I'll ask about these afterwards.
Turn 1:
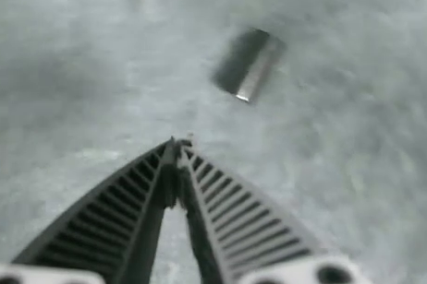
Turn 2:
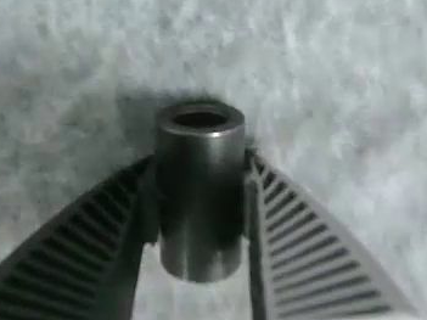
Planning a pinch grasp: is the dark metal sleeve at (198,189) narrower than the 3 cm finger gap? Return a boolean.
True
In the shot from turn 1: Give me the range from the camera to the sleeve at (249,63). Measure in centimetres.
20.6 cm.
